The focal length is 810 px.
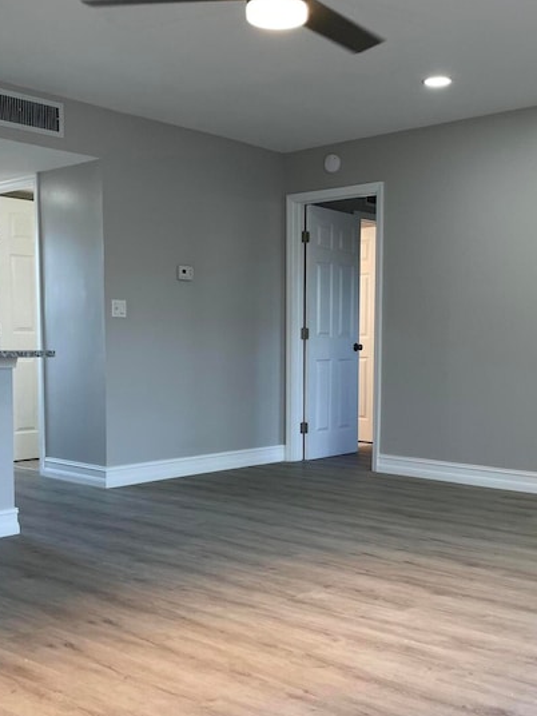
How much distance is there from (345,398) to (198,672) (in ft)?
16.1

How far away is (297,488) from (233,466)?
95cm

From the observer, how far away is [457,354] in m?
5.78

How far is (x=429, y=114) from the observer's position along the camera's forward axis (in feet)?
18.3

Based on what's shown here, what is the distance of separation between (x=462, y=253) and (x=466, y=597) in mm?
3123

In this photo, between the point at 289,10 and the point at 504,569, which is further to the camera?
the point at 504,569

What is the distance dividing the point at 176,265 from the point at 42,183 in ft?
3.74

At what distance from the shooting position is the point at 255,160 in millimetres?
6553

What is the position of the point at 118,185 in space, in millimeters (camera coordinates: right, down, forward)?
(-1023, -1173, 5572)

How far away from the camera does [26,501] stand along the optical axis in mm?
5088

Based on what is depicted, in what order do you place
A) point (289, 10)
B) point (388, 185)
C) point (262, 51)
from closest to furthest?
point (289, 10), point (262, 51), point (388, 185)

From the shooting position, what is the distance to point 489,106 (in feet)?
17.7

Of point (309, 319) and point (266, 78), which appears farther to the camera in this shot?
point (309, 319)

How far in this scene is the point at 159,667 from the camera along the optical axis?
2.50 m

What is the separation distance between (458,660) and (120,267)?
3.79m

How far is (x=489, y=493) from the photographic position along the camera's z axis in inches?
212

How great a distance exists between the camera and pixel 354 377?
23.9 feet

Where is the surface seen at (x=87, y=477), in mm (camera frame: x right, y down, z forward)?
(-1280, 846, 5685)

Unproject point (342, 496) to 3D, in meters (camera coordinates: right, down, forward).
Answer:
(0.48, 0.90, 5.26)

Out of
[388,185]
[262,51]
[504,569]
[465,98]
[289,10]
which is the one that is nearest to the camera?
[289,10]

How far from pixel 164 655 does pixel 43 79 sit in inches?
139

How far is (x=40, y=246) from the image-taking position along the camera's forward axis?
236 inches
